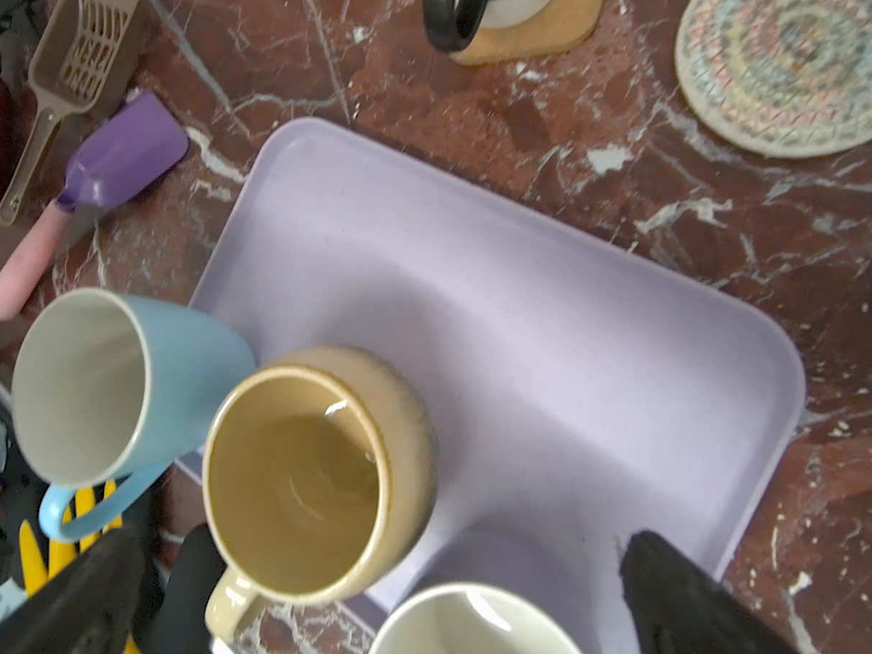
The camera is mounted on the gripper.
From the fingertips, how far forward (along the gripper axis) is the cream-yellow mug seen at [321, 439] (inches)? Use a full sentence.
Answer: The approach depth from the fingertips to the cream-yellow mug seen at [321, 439] is about 5.5 in.
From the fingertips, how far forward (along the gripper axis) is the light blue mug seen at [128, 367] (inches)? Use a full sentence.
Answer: The approach depth from the fingertips to the light blue mug seen at [128, 367] is about 6.5 in.
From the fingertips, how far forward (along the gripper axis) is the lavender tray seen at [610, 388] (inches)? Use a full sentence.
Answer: The approach depth from the fingertips to the lavender tray seen at [610, 388] is about 5.1 in.
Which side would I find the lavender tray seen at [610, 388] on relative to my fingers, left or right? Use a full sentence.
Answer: The lavender tray seen at [610, 388] is positioned to the gripper's right.
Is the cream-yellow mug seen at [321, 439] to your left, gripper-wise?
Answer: Yes.
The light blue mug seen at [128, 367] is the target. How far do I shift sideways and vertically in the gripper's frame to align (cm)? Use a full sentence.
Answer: It's 13.4 cm left and 8.2 cm down in the gripper's frame.
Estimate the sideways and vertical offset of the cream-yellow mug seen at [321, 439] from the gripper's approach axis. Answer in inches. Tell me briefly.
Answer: Move the gripper 1.0 in left and 4.3 in down.
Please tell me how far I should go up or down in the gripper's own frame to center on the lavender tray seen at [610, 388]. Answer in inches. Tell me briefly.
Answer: You'd move 2.8 in down.
